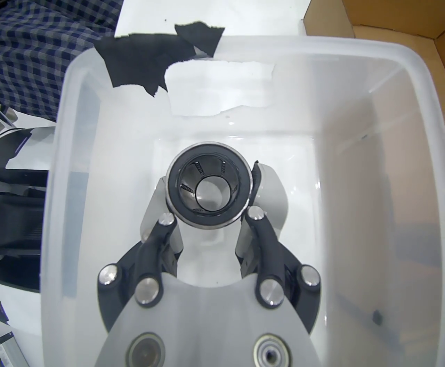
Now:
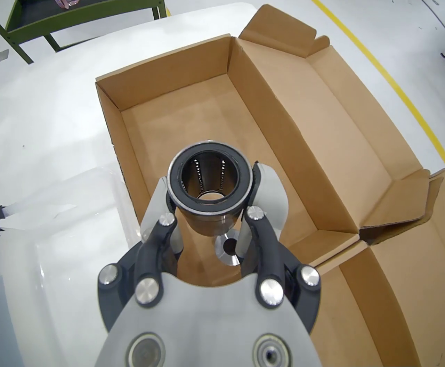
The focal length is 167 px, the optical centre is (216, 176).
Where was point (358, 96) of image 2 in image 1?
out of view
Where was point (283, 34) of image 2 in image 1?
out of view
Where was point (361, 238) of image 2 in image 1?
out of view
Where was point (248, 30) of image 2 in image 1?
out of view
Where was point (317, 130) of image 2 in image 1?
out of view
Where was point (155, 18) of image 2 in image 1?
out of view
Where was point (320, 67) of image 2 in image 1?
out of view
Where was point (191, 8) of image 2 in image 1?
out of view
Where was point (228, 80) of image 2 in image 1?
[433, 48]
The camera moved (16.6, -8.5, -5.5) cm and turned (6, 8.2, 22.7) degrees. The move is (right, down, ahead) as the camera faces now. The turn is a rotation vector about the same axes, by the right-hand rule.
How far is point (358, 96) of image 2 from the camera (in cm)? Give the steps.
Match in image 1: out of view, so can't triangulate
Estimated depth ≈ 30.2 cm
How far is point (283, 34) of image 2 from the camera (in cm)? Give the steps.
Match in image 1: out of view, so can't triangulate
Estimated depth ≈ 26.5 cm
